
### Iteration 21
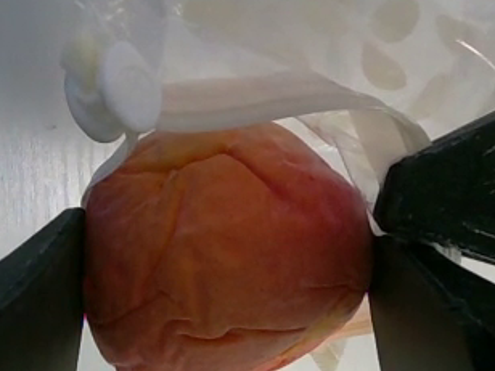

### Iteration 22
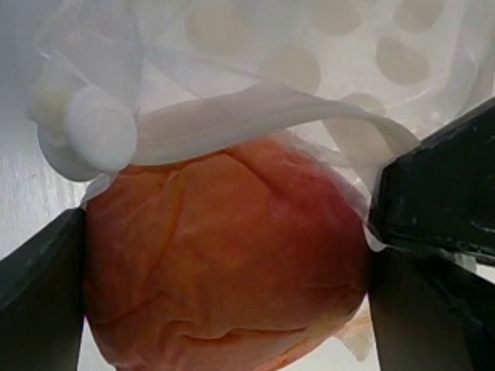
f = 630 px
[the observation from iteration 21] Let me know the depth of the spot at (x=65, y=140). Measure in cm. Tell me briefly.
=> Roughly 22.2 cm from the viewpoint.
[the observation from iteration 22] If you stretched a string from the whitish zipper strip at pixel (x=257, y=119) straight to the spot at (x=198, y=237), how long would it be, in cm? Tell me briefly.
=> Somewhere around 2.6 cm.
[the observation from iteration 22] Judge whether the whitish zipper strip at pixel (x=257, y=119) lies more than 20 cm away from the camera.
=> No.
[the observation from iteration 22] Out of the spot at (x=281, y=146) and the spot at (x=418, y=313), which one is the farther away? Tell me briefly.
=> Farther: the spot at (x=281, y=146)
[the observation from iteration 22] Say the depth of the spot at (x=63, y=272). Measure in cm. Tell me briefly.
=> Roughly 10.7 cm from the viewpoint.
